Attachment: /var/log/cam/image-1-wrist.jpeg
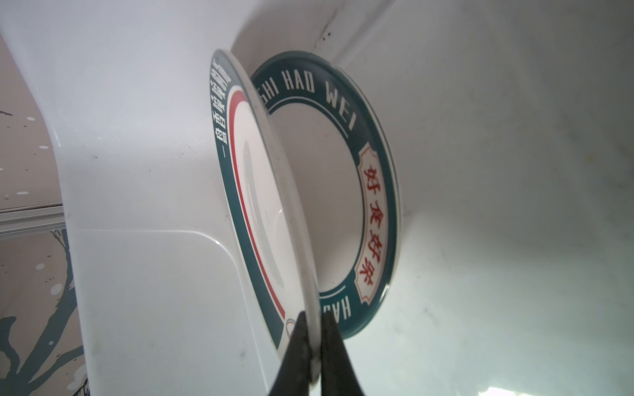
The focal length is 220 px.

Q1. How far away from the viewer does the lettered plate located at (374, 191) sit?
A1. Roughly 10.5 cm from the viewpoint.

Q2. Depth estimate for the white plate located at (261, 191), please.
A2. Depth: 17.4 cm.

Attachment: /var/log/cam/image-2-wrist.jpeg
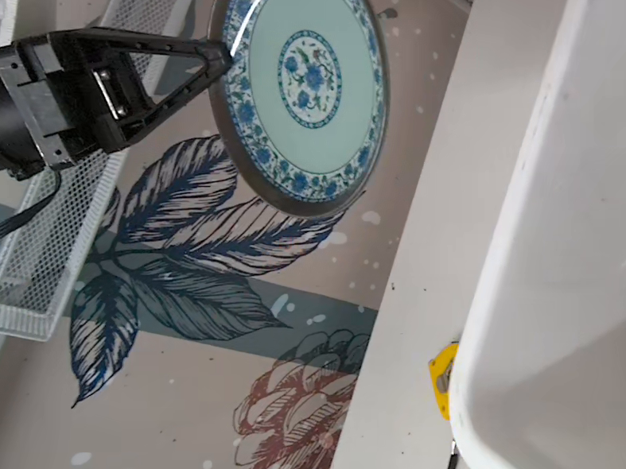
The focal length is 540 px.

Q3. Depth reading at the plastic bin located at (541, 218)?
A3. The plastic bin located at (541, 218) sits about 29.1 cm away.

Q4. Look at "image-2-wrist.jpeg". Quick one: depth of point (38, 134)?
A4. Its depth is about 34.7 cm.

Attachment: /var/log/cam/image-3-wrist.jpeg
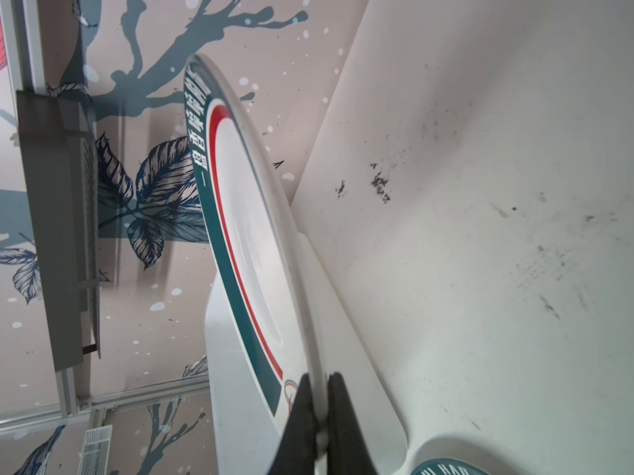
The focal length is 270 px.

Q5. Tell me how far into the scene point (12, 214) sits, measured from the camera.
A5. It's about 44.9 cm away.

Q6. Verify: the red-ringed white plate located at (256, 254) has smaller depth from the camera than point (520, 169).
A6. Yes.

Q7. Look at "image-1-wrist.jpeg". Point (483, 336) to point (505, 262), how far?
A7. The distance is about 3.3 cm.

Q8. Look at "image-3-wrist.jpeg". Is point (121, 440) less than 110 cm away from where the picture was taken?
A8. Yes.

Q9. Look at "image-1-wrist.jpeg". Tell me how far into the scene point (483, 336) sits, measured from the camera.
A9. Roughly 9.4 cm from the viewpoint.

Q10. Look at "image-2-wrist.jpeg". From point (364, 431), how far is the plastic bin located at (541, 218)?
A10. Roughly 41.2 cm in a straight line.

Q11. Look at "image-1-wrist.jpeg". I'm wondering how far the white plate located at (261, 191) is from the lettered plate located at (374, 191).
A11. My estimate is 9.8 cm.

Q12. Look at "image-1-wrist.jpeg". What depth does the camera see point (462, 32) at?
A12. That's 8.2 cm.

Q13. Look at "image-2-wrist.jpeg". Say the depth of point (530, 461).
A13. That's 25.0 cm.

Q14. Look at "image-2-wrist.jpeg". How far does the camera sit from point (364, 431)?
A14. Point (364, 431) sits about 63.4 cm away.

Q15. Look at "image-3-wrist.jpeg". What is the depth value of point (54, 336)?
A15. Its depth is about 41.0 cm.

